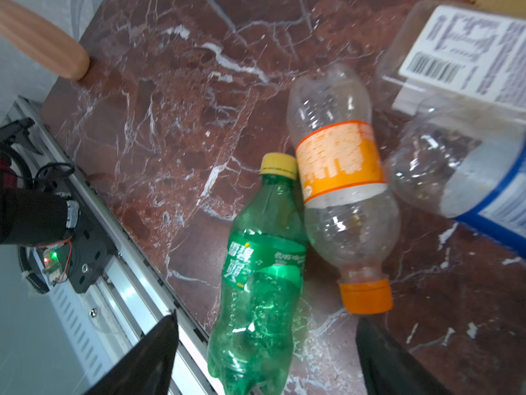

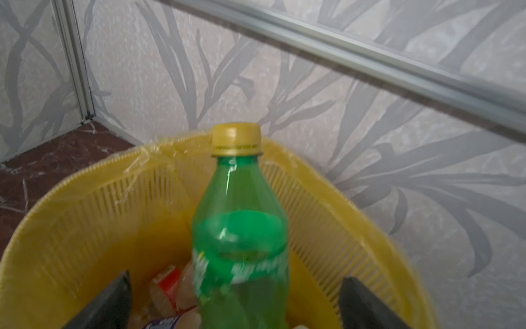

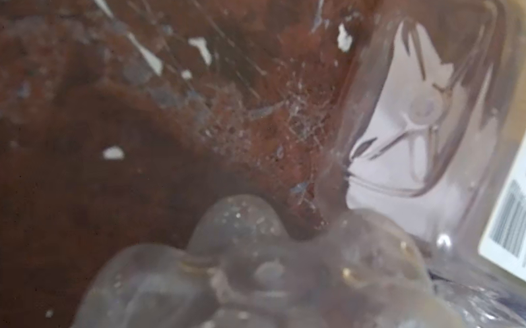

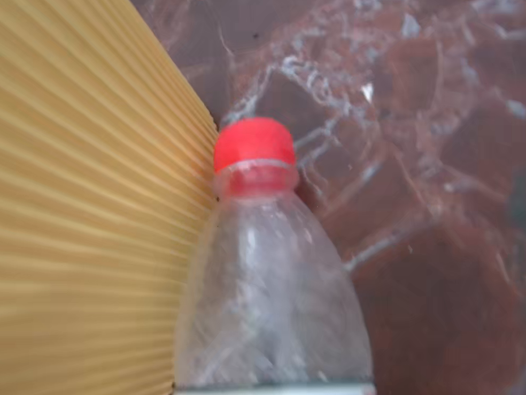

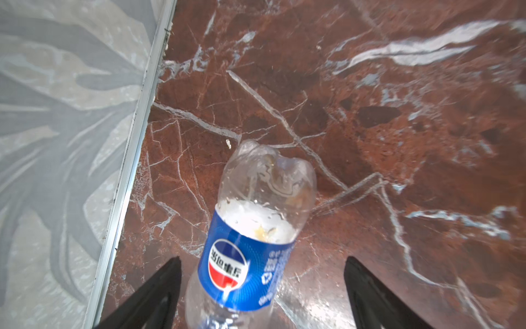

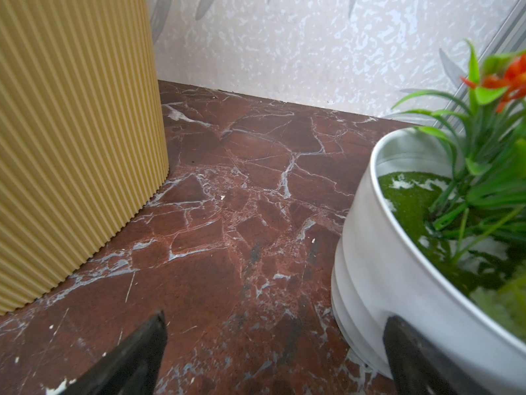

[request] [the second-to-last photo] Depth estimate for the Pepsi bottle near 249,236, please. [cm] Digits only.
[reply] 10.2
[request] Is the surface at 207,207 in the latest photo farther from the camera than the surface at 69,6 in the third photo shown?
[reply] yes
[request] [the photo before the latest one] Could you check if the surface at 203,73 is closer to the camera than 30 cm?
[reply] yes
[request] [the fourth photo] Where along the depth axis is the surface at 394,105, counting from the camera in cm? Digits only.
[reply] 15.9
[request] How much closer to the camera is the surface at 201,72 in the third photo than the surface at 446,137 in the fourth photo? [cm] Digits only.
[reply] 5.8
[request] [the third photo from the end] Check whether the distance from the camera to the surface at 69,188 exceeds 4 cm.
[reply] yes
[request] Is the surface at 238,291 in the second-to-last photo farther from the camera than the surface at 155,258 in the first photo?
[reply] no
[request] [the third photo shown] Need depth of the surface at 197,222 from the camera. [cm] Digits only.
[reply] 9.7
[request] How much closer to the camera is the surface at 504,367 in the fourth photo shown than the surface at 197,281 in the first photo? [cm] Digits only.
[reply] 10.4
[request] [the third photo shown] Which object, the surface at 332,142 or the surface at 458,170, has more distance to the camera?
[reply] surface at 332,142
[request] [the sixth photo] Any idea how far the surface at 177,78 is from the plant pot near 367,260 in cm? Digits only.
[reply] 42.8
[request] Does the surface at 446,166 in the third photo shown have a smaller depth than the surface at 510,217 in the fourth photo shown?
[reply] yes
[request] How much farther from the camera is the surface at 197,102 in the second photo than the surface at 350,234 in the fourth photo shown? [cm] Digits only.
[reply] 35.7
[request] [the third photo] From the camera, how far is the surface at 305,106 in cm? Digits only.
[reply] 11.1
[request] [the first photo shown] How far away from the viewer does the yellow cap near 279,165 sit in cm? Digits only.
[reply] 17.2
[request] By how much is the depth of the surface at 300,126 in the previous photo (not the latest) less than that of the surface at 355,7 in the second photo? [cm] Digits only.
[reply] 17.0
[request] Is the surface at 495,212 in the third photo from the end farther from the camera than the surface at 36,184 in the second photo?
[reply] no
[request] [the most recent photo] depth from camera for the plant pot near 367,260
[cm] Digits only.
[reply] 10.0
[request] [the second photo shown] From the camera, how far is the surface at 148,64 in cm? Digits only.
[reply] 50.9
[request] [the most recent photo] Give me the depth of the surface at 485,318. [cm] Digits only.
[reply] 6.1
